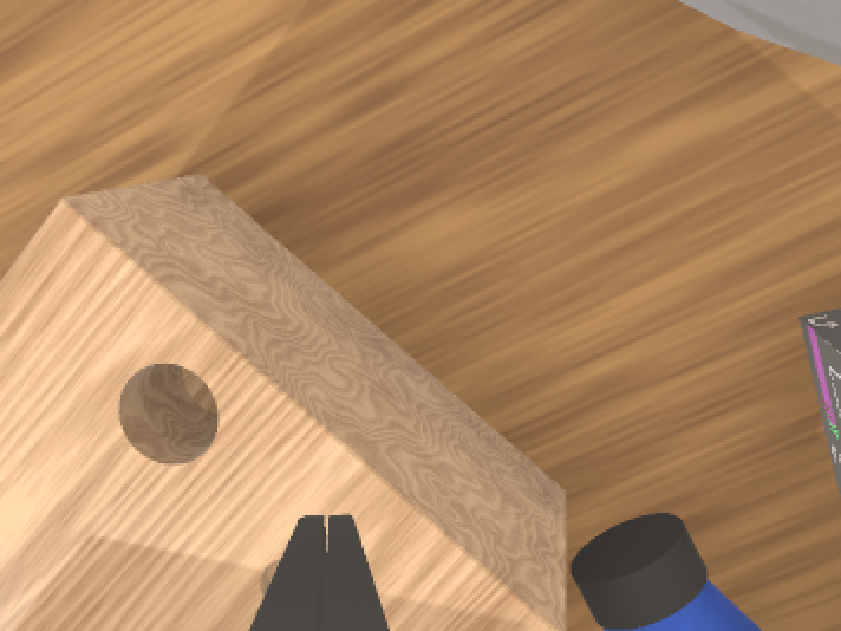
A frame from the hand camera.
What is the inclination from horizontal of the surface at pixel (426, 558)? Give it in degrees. about 0 deg
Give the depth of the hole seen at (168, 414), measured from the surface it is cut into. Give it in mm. about 34 millimeters
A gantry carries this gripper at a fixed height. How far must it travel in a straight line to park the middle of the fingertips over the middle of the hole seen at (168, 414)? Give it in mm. about 46 millimeters
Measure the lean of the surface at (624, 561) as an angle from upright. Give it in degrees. about 0 deg
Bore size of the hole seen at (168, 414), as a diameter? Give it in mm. about 21 millimeters
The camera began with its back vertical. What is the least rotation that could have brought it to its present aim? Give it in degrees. about 76 deg
